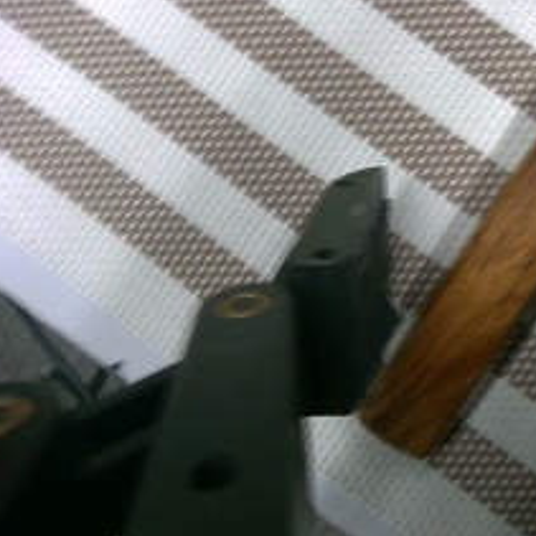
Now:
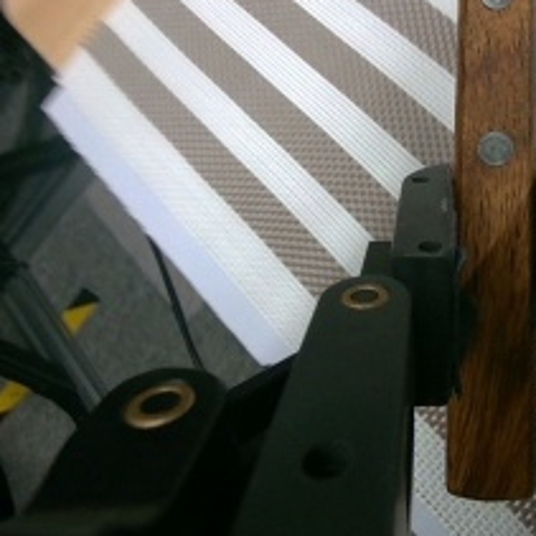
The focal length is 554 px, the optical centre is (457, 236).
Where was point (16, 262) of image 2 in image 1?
out of view
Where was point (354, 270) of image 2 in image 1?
[210, 226]
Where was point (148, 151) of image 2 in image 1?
out of view
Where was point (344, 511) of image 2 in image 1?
on the gripper
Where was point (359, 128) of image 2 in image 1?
[187, 37]
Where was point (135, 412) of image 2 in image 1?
on the gripper
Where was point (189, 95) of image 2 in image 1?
out of view
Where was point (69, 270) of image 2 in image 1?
out of view
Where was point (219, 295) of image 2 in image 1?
[23, 281]
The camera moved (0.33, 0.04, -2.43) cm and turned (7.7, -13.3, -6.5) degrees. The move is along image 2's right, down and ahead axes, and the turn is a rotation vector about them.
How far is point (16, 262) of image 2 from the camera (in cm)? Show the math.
Match in image 1: out of view, so can't triangulate
Depth by eye ≈ 110.3 cm
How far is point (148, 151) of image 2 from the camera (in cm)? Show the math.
Match in image 1: out of view, so can't triangulate
Depth by eye ≈ 16.9 cm
